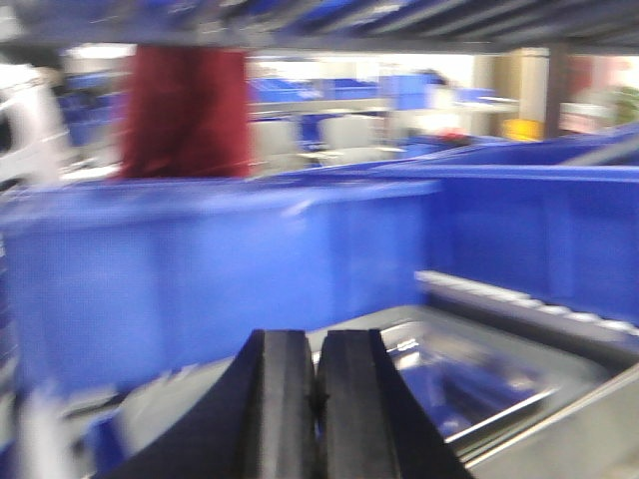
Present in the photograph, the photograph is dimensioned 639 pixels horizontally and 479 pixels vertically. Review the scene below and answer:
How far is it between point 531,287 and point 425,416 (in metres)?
0.61

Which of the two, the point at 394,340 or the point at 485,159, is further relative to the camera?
the point at 485,159

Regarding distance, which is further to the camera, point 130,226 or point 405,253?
point 405,253

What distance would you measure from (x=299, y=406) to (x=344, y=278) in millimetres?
511

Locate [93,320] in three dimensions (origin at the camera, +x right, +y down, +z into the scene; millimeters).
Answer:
(-196, 94, 453)

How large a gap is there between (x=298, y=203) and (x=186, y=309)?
0.16 meters

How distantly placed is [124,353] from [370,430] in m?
0.44

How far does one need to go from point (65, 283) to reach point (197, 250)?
0.388ft

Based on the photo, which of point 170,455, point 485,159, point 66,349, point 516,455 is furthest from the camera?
point 485,159

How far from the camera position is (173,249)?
475mm

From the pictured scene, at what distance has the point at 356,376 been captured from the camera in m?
0.09

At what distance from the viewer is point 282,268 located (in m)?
0.54

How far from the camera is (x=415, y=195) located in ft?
2.21

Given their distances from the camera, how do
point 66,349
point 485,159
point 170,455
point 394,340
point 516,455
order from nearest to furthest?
point 170,455, point 516,455, point 66,349, point 394,340, point 485,159

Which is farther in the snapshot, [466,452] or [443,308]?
[443,308]

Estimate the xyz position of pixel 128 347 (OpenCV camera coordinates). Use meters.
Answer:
(-0.170, 0.124, 0.472)

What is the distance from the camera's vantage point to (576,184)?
56.8 cm

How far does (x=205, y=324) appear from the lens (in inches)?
19.81

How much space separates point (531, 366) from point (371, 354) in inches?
18.78

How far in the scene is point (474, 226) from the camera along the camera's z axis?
68.8 cm

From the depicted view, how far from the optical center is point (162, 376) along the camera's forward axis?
483 millimetres

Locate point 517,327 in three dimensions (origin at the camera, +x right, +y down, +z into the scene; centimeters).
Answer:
(25.2, 13.3, 59.6)

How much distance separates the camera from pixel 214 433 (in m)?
0.08
